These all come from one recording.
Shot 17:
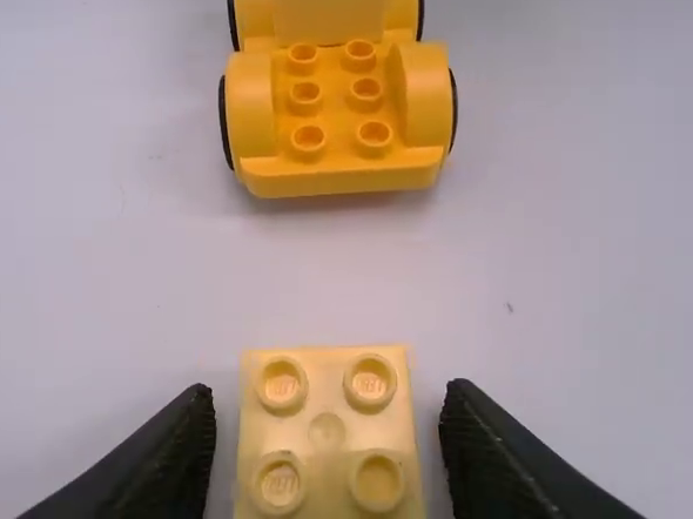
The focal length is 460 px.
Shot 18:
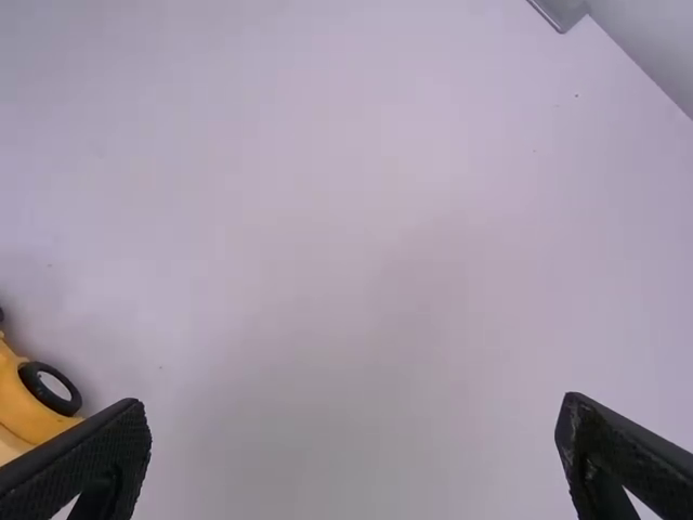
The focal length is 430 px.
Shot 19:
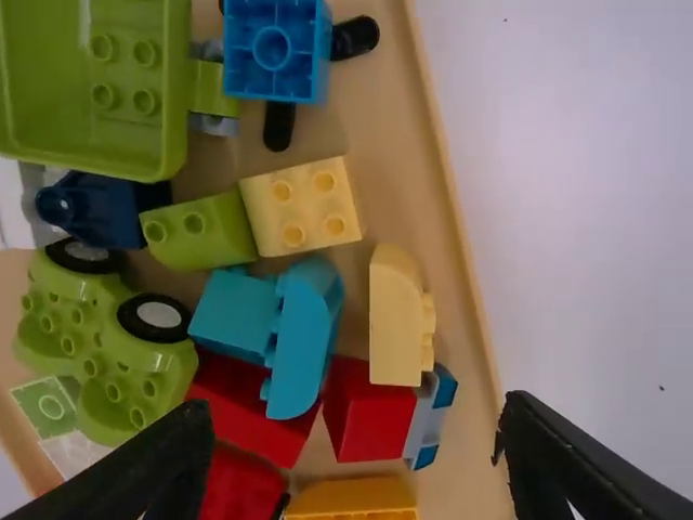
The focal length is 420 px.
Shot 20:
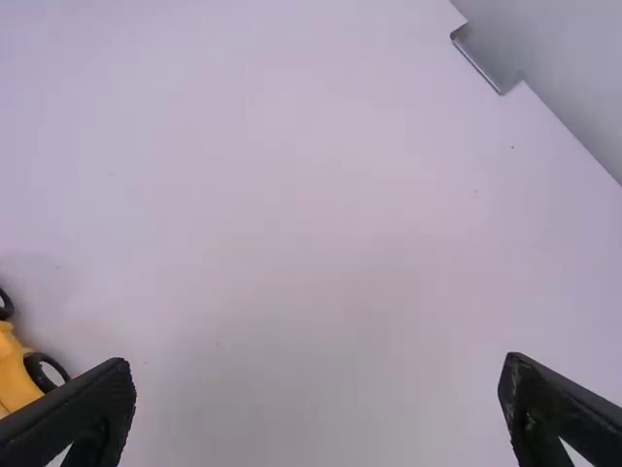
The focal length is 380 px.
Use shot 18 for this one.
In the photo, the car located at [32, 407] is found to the left of the gripper.
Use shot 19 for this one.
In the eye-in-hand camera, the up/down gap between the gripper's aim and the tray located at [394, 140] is 44 mm up.
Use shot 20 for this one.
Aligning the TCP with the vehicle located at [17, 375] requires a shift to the left.
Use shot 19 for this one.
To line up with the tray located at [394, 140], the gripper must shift right.
